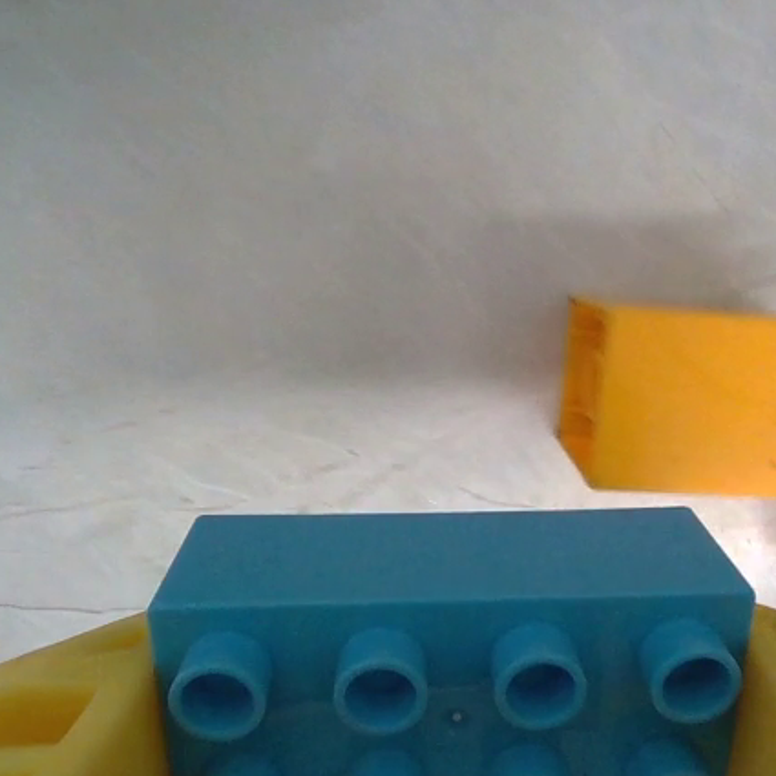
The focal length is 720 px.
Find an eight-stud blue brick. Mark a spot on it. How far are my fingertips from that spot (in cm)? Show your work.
Where the fingertips would meet: at (453, 649), depth ≈ 9.3 cm
Eight-stud blue brick: at (424, 663), depth ≈ 7.6 cm
Ahead = object depth − fingertip depth = 7.6 − 9.3 = -1.7 cm
Right of the fingertips ≈ -0.3 cm
Down from the fingertips ≈ -0.5 cm
Total distance = √(ahead² + right² + down²) = √((-1.7)² + (-0.3)² + (-0.5)²) = 1.8 cm
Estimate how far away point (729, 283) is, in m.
0.15
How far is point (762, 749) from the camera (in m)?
0.08
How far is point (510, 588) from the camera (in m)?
0.08
